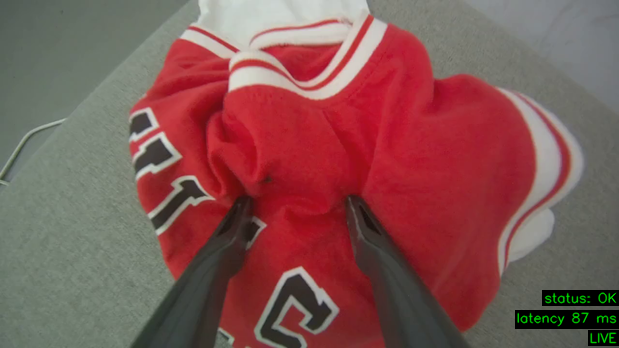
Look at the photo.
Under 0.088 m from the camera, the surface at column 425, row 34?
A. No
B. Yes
A
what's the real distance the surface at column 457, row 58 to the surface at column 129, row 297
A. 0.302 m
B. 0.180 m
A
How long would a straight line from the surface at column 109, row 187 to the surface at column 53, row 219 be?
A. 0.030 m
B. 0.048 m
B
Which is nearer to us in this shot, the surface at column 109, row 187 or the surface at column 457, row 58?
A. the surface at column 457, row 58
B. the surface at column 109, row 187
B
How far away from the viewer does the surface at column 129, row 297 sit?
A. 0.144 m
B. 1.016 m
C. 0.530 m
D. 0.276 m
A
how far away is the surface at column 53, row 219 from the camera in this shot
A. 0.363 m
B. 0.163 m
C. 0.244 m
B
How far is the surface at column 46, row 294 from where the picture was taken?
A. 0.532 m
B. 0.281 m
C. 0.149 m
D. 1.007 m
C
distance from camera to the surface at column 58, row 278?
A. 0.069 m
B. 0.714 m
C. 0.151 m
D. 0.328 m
C
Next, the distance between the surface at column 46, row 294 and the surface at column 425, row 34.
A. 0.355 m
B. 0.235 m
A
